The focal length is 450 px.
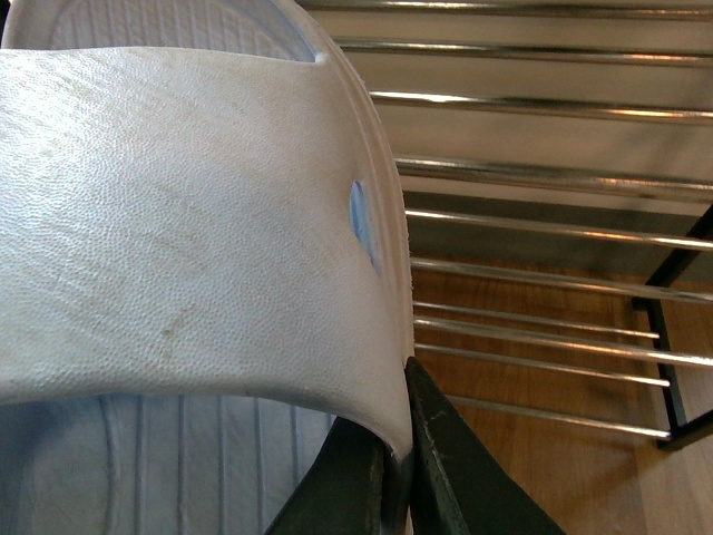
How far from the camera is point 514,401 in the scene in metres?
0.564

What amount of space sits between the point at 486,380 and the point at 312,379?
0.560 m

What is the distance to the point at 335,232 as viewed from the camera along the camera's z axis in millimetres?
74

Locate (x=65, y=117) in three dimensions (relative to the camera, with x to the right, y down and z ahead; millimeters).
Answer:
(-45, -24, 68)

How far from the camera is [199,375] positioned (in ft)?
0.183

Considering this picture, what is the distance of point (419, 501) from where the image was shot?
75 mm

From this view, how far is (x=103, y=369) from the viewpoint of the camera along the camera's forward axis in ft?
0.177

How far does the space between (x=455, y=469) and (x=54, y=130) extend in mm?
79

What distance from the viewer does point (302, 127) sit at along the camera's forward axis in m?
0.082

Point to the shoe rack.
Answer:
[535,106]

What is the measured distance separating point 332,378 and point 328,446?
0.011 metres

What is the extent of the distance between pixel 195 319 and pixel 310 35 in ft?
0.276

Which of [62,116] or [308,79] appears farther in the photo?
[308,79]

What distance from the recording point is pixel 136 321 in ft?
0.187

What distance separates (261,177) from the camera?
0.070 meters

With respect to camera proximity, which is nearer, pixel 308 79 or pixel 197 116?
pixel 197 116

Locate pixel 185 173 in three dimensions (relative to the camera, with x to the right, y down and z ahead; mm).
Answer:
(-26, -15, 66)
